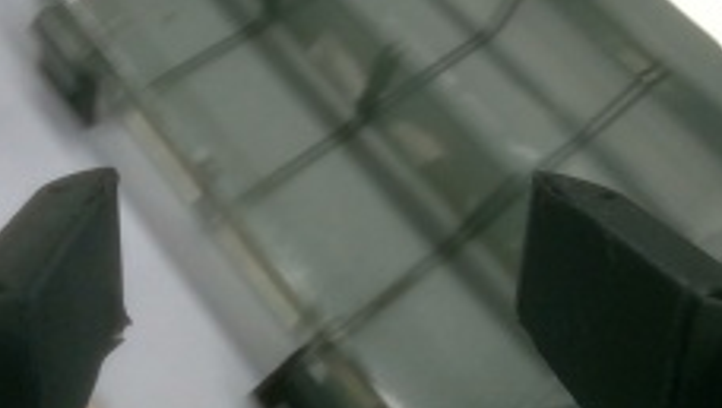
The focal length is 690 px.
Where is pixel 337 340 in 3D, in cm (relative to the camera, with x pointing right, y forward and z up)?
(-0.6, 15.6, -3.0)

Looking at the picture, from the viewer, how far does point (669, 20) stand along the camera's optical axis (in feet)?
0.892

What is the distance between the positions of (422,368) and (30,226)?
14.1cm

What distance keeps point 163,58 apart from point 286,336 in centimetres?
9.8

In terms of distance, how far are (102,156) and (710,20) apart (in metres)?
0.229

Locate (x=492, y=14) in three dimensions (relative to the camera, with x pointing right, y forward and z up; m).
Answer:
(0.045, 0.247, 0.067)

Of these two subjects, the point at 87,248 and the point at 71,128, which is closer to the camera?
the point at 87,248

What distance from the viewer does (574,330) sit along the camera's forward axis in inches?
3.58

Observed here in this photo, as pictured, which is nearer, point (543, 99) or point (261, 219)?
point (261, 219)

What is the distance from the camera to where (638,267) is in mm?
79

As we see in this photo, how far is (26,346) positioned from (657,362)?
0.063 m

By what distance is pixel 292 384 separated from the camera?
0.555 feet

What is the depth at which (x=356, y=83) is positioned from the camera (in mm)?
229

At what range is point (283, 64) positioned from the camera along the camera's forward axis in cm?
22.7

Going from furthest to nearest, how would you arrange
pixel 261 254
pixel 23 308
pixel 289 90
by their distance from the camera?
pixel 289 90
pixel 261 254
pixel 23 308

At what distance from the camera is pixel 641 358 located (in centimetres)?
7.9

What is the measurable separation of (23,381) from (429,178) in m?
0.168

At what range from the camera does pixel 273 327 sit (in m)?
0.195

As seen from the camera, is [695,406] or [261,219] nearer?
[695,406]

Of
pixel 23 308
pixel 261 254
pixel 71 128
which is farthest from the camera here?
pixel 71 128

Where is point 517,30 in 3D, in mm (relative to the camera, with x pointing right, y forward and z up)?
(53, 244, 60)

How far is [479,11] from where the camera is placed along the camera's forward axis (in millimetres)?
249

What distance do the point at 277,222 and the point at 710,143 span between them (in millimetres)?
128
